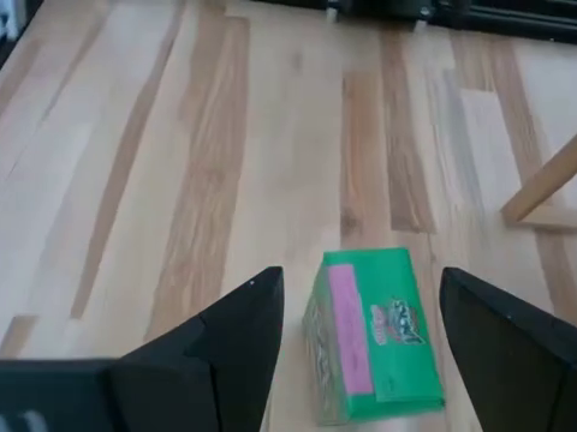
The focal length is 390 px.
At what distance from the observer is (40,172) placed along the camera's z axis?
342mm

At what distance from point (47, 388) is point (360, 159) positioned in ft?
1.12

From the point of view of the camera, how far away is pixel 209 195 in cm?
33.6

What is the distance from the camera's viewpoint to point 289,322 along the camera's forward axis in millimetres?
284

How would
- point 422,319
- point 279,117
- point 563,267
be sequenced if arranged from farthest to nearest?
1. point 279,117
2. point 563,267
3. point 422,319

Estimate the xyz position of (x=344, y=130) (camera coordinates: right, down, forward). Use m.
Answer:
(0.055, -0.083, 0.376)

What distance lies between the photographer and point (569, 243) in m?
0.32

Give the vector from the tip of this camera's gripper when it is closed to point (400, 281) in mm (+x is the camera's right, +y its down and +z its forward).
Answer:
(29, 9, 63)

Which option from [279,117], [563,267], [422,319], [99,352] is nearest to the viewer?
[422,319]

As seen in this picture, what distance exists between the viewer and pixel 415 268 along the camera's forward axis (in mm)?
307

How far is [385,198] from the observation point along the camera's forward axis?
33.9cm

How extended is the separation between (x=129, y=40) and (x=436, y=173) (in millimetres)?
346

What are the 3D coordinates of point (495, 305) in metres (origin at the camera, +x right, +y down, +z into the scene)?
(0.043, 0.018, 0.076)

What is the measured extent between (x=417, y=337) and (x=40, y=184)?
0.32 metres

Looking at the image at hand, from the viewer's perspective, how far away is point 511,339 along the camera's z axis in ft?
0.22

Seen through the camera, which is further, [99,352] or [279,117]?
[279,117]

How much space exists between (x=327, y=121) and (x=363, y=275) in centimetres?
24.0

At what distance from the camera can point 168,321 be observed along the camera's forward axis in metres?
0.28

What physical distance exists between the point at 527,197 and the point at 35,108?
43.9 cm

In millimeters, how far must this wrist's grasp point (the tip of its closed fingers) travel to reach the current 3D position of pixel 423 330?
68

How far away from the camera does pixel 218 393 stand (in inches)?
2.45

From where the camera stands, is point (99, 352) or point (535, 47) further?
point (535, 47)

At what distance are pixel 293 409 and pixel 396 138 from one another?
257 mm

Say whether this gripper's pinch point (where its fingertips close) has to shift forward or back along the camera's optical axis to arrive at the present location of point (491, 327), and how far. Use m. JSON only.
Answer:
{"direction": "back", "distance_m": 0.034}

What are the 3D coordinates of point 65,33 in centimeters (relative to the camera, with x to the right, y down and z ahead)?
(-22.8, -18.9, 42.8)

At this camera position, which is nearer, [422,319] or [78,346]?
[422,319]

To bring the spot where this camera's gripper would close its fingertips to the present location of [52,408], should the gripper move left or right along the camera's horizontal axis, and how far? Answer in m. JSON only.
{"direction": "left", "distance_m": 0.044}
